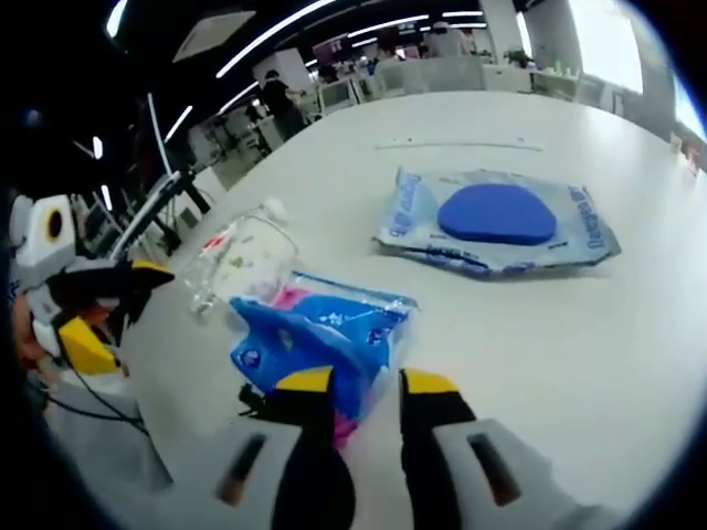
distance from camera to the round blue lid at (498,226)?
Answer:
The camera is 0.167 m from the round blue lid at (498,226).
distance from camera to the bottle at (238,260)?
Answer:
The camera is 0.180 m from the bottle at (238,260).
distance from camera to the surface at (244,122)?
Answer:
The camera is 4.114 m from the surface at (244,122).
distance from camera to the surface at (506,188)?
Answer:
The camera is 0.187 m from the surface at (506,188).
distance from camera to the surface at (243,335)?
Answer:
The camera is 0.196 m from the surface at (243,335).
distance from camera to the surface at (520,423)?
Answer:
The camera is 0.087 m from the surface at (520,423).
What's the straight distance from the surface at (185,175) over to the bottle at (238,260)?
Answer:
It's about 0.591 m.
Estimate the distance that separates the surface at (506,188) and the round blue lid at (498,226).
Answer:
Approximately 0.057 m.
